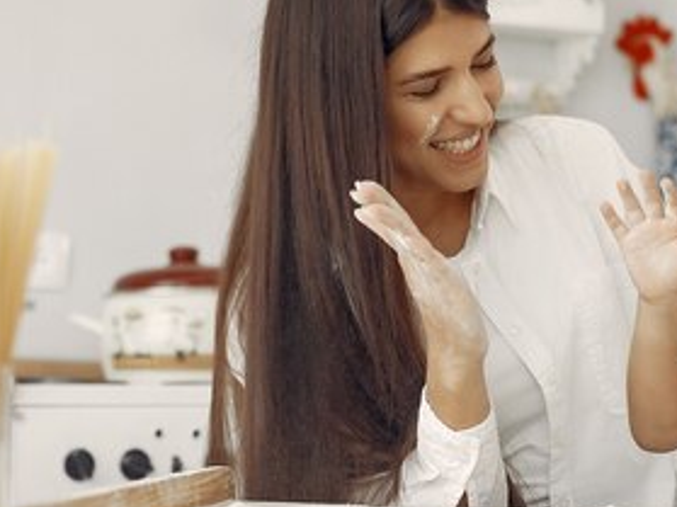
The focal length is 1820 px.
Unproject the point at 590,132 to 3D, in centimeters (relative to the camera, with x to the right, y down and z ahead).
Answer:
(30, -14, 216)

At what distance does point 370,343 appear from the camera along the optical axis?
183 cm

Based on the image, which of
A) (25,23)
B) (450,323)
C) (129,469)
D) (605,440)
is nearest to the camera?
(450,323)

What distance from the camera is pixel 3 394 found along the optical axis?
92cm

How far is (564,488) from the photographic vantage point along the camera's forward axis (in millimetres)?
1991

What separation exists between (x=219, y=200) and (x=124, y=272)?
0.22 metres

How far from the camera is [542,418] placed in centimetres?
201

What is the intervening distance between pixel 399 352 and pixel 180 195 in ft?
4.68

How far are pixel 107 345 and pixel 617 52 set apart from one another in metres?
1.36

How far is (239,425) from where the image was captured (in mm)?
1832

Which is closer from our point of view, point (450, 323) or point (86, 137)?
point (450, 323)

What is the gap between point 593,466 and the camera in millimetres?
2016

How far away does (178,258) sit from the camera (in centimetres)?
278

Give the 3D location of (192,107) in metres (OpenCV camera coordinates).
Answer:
(-0.26, -0.26, 3.23)

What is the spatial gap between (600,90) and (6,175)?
275cm

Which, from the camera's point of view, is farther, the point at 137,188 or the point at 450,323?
the point at 137,188

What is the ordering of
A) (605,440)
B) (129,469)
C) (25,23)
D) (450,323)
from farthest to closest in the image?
(25,23), (129,469), (605,440), (450,323)

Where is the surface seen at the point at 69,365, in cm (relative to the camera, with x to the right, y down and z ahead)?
(-44, 18, 301)

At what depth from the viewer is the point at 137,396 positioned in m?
2.62

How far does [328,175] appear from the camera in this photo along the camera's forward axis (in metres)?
1.90

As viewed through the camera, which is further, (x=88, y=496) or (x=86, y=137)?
(x=86, y=137)

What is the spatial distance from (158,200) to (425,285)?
168cm

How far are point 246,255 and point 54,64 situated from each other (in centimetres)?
128
